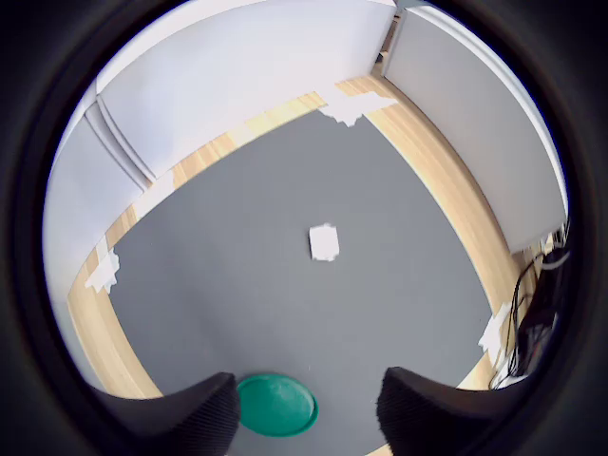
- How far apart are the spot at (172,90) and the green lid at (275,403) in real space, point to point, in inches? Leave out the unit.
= 12.0
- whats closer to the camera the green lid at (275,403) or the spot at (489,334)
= green lid at (275,403)
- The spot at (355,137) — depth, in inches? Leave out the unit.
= 11.4
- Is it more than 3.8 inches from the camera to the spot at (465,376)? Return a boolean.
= true
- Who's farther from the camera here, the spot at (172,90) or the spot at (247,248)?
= spot at (247,248)
